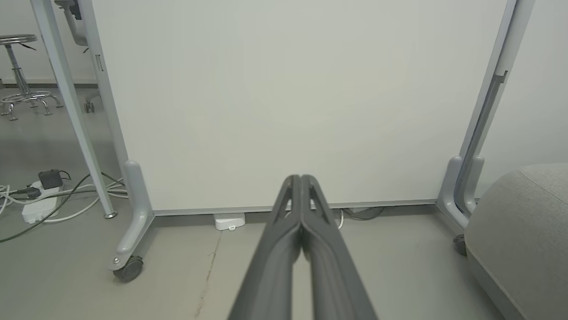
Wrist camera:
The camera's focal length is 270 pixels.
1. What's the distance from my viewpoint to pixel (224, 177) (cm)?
77.3 centimeters.
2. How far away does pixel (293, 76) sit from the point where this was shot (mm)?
652 millimeters.
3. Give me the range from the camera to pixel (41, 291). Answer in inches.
25.8 inches.
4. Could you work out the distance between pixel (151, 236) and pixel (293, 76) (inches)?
24.8 inches.
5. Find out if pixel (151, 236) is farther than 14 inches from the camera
Yes.
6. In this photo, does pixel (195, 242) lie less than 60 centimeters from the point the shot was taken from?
No.
